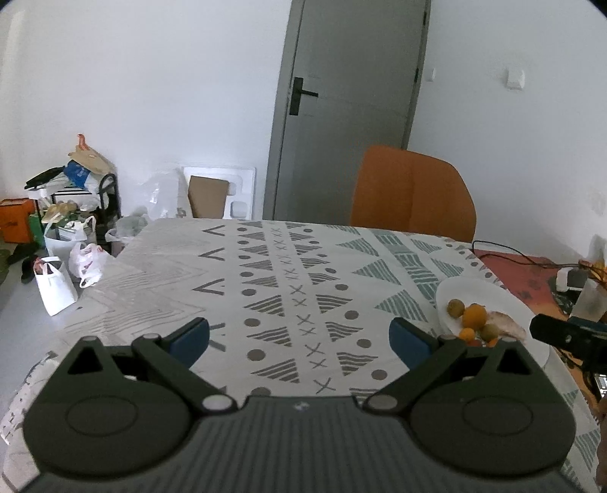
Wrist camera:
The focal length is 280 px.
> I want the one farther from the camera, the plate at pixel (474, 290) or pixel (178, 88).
pixel (178, 88)
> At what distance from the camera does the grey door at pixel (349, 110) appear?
5.0 ft
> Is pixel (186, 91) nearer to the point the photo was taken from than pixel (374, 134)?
yes
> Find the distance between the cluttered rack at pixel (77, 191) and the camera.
4.3 ft
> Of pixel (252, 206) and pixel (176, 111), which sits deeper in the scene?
pixel (252, 206)
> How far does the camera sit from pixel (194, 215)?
5.4 ft
